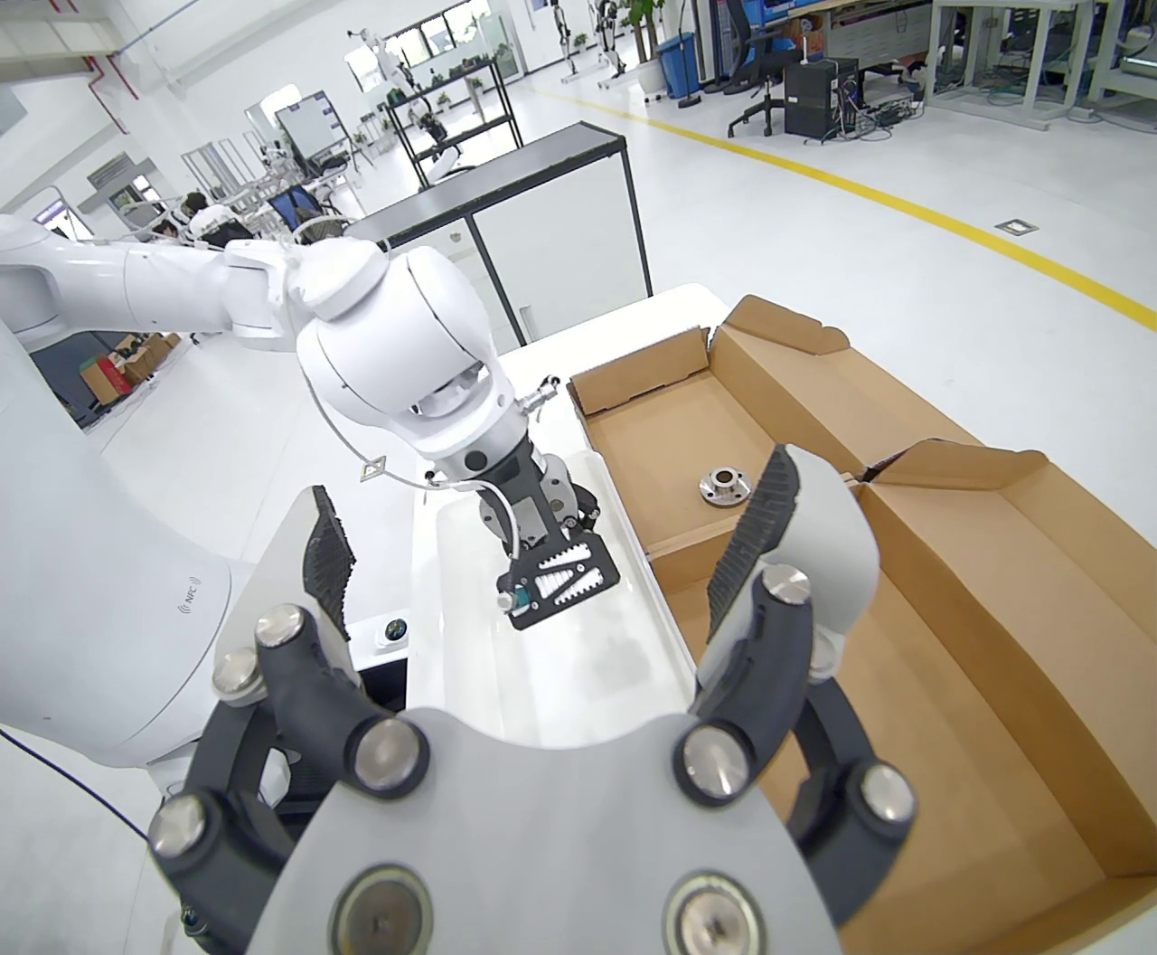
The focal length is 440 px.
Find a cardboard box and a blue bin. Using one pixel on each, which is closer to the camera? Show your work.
Cardboard box: at (998, 667), depth ≈ 29.0 cm
Blue bin: at (681, 70), depth ≈ 416.3 cm
Comparison: 29.0 < 416.3
Closer to the camera: cardboard box
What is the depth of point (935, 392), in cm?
132.0
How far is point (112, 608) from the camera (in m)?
0.351
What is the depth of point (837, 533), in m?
0.079
